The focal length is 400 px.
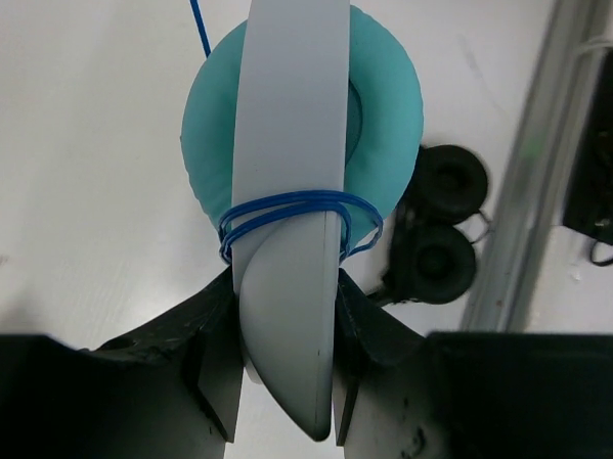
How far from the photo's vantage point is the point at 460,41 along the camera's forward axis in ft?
1.28

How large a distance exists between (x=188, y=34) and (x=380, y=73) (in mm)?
260

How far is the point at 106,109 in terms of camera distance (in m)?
0.32

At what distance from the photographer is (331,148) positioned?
0.347 feet

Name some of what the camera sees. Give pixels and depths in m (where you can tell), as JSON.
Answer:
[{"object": "teal cup", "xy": [393, 134], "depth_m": 0.133}, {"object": "thin blue cable", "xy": [286, 207]}]

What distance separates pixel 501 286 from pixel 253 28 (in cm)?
36.3

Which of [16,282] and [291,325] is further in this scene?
[16,282]

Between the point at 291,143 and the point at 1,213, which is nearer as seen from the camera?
the point at 291,143

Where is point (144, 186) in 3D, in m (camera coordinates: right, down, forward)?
(-0.130, -0.035, 0.322)

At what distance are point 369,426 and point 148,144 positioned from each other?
308 mm

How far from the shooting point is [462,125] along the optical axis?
38.6 cm

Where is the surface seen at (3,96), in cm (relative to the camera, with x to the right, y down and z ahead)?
(-23.1, -10.2, 30.3)

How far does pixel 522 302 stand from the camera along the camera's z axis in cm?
39.3

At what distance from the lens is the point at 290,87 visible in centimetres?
10.9

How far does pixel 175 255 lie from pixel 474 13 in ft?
1.20

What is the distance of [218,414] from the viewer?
0.09 m

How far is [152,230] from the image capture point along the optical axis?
32.2 cm

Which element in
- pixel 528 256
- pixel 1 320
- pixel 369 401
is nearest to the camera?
pixel 369 401
